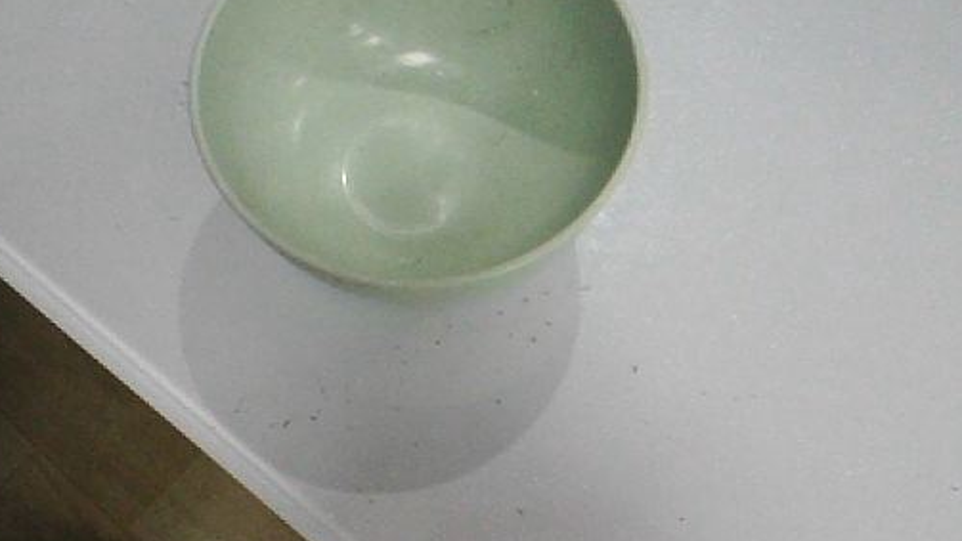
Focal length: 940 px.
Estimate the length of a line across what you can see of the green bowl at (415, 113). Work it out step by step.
Actual size ~ 12.6 cm
Opposite edges: (194, 119), (634, 119)
Size in pixels = 634 - 194 = 440 px
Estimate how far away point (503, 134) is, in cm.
32.6
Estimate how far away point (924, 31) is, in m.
0.36
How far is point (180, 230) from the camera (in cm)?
33.4
